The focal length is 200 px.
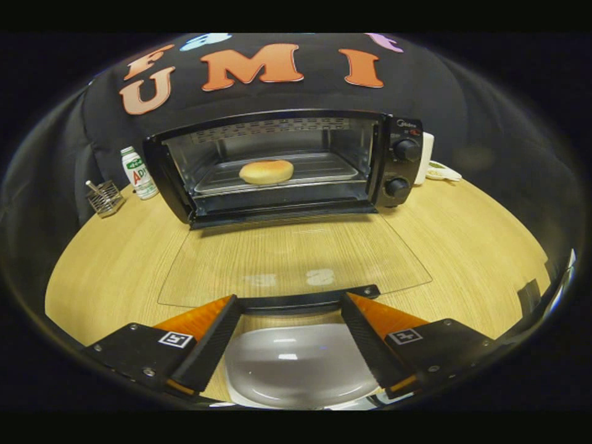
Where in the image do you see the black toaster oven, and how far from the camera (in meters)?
(404, 132), 0.215 meters

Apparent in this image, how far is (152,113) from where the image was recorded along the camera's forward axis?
2.130ft

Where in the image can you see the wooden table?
(475, 246)

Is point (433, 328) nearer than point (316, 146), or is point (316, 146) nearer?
point (433, 328)

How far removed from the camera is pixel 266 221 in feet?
1.05

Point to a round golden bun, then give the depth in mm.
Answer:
(266,172), 240 mm

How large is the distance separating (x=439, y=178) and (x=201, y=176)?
1.975ft

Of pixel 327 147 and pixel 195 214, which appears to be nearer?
pixel 195 214

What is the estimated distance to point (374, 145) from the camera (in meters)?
0.24

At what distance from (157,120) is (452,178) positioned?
4.065ft

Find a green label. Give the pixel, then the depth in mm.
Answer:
[135,164], 408 mm

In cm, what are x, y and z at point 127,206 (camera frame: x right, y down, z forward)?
(-51.2, -6.1, 45.7)

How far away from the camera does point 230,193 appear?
269 millimetres

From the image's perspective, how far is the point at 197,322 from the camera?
3.80 inches

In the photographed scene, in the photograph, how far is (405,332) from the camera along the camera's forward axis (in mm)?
74

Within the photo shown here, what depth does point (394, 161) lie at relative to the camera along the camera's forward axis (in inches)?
9.60

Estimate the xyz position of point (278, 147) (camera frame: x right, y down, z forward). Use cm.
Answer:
(-3.8, -19.3, 42.4)

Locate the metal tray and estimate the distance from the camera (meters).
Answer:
(321,169), 0.317 meters

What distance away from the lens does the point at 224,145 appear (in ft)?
1.34

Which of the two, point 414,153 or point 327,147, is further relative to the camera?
point 327,147

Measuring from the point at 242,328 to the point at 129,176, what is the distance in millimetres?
562

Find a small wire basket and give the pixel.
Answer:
(103, 198)

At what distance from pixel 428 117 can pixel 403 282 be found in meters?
1.05
